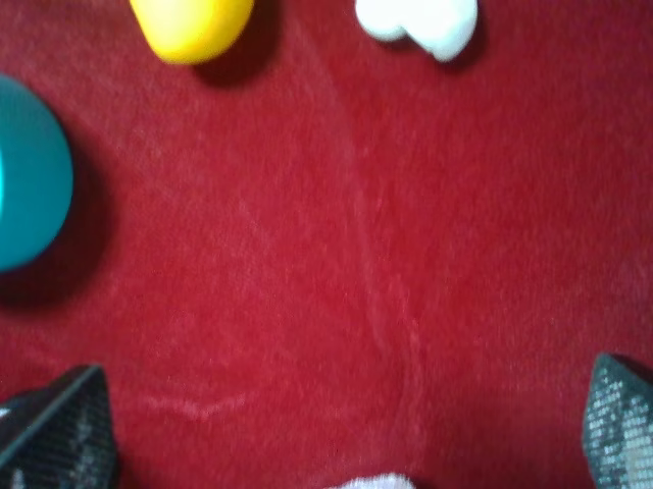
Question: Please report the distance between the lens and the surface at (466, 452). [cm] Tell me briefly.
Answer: 30.9cm, roughly.

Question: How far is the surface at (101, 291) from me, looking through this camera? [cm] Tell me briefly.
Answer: It's roughly 32.3cm from the lens.

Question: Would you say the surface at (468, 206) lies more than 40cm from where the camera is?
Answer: Nope

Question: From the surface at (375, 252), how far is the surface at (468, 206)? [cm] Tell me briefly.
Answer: Somewhere around 4.9cm.

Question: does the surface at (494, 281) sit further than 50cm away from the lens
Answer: Nope

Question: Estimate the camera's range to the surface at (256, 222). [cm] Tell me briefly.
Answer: The depth is 30.5cm.

